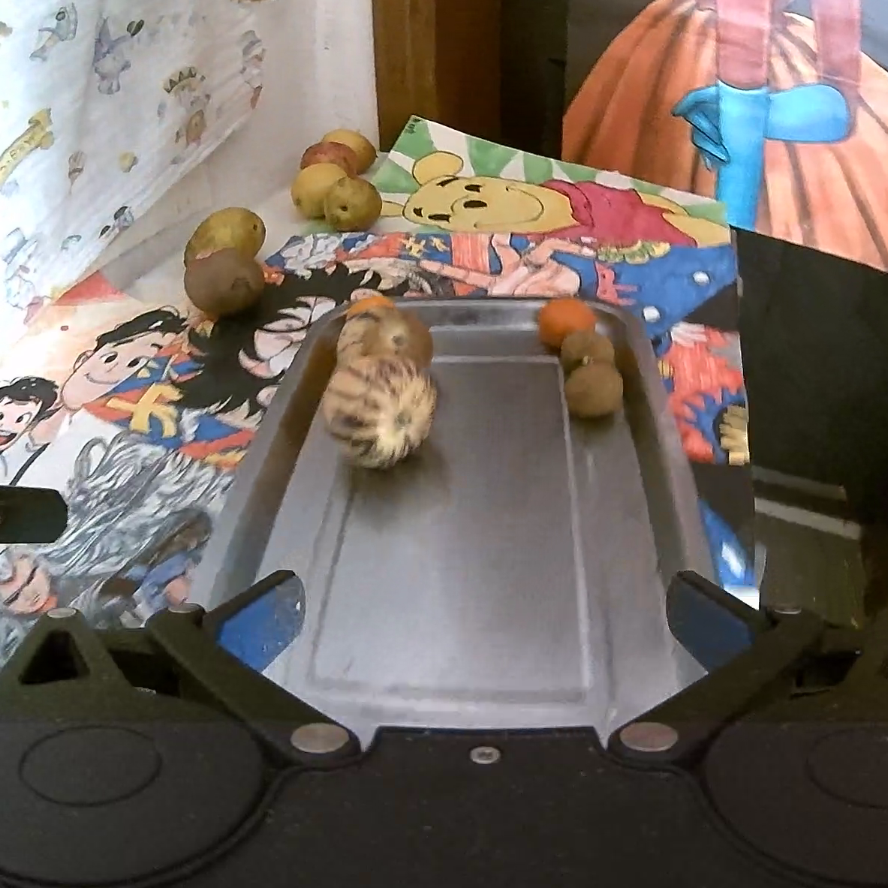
Input: I need to know which is nearer the camera, the metal tray or the small brown round fruit located at (593, 389). Answer in JSON.
Output: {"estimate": "metal tray"}
Input: In this image, is the small brown round fruit located at (593, 389) narrower than 5 centimetres? Answer in JSON.
Output: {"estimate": true}
